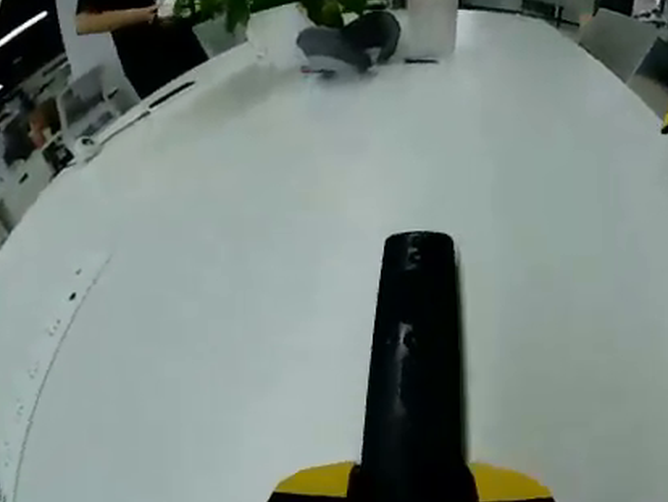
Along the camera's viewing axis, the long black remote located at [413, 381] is 11 centimetres out.
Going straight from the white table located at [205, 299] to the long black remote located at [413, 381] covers 14 centimetres.
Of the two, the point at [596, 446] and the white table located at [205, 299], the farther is the white table located at [205, 299].
